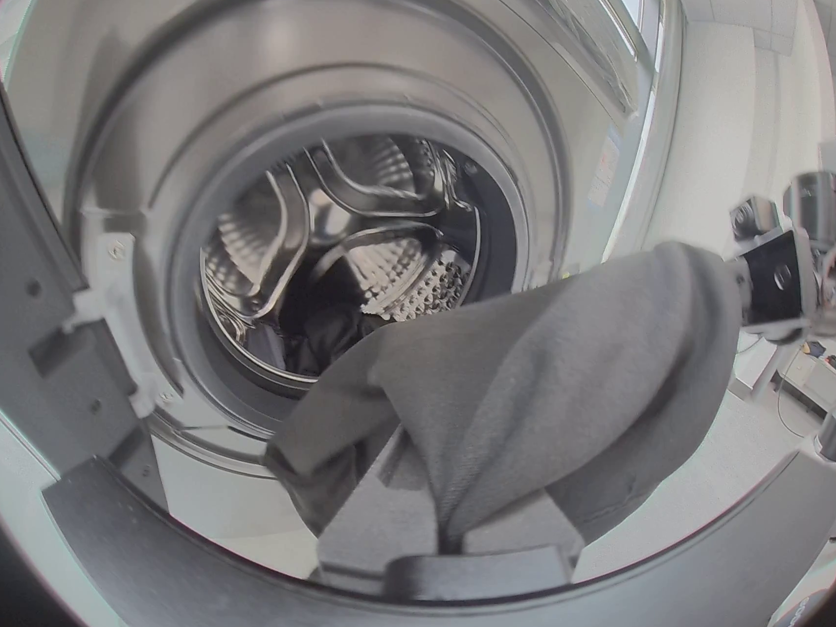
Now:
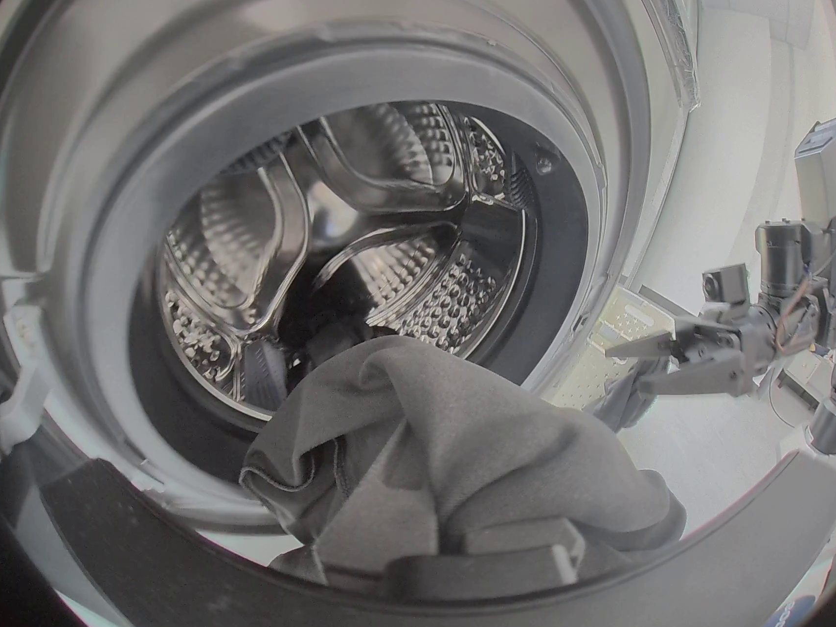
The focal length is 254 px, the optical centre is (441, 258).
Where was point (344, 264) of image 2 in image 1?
[338, 260]
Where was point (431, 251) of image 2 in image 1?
[415, 251]
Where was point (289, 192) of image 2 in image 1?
[293, 197]
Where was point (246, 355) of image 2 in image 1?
[250, 337]
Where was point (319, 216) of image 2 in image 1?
[318, 217]
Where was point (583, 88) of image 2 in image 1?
[492, 112]
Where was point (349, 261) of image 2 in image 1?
[342, 258]
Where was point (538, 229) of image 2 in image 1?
[488, 220]
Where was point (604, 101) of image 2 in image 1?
[516, 118]
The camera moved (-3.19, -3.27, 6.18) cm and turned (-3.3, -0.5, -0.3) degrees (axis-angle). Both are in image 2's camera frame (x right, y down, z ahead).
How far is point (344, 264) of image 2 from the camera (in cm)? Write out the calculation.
Same point in image 1: (338, 260)
Lens distortion: small
Corrected for the turn = (338, 260) rotated by (3.3, 0.5, 0.3) degrees = (340, 245)
Parallax in y = 245 − 264 = -19 px
Pixels from centre = 245 − 258 = -13 px
Depth = (focal length × move down − pixels from centre × move ahead) ÷ parallax = (254 × (-3.27) − (-13) × 6.18) ÷ (-19) = (-830.58 − (-80.34)) ÷ (-19) = -750.24 ÷ (-19) = 39.5 cm
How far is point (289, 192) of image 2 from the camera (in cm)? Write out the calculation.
Same point in image 1: (293, 197)
Lens distortion: too large to triangulate
Estimated depth ≈ 29.5 cm
